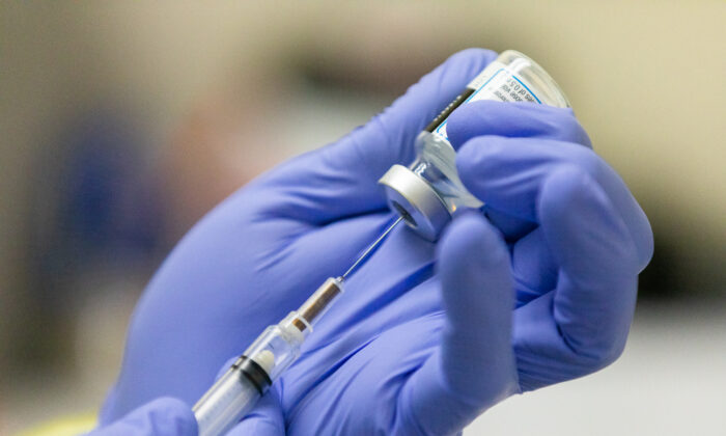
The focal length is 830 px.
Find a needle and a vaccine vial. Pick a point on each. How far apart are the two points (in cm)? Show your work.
Needle: pixel (370, 249), depth ≈ 20.1 cm
Vaccine vial: pixel (439, 158), depth ≈ 19.1 cm
Offset in the image plane ≈ 2.7 cm
Depth offset = 20.1 - 19.1 = 1.0 cm
Distance = sqrt(offset in the image plane^2 + depth offset^2) = sqrt(2.7^2 + 1.0^2) = 2.9 cm
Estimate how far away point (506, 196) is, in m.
0.171
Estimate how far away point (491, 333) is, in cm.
15.9
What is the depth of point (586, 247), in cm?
16.1
